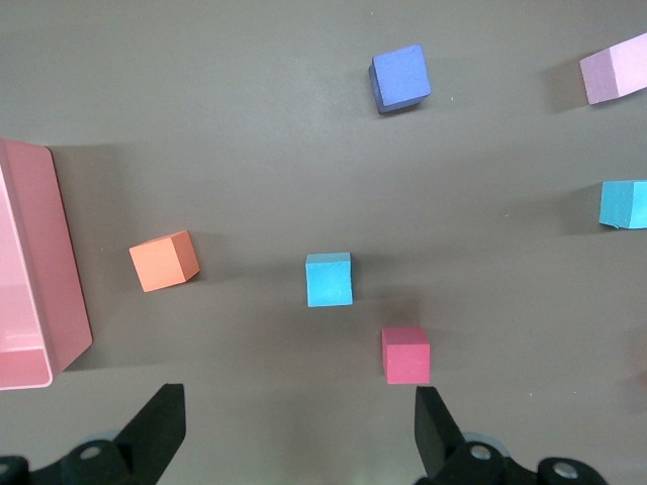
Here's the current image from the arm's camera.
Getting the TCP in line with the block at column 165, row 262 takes 20.2 centimeters to the left and 1.1 centimeters up.
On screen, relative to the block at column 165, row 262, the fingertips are lower.
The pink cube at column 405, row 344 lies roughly 38.8 centimeters from the fingertips.
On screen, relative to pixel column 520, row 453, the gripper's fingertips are higher.
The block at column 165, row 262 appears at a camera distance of 51.3 centimeters.
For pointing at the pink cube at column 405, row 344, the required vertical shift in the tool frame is down.
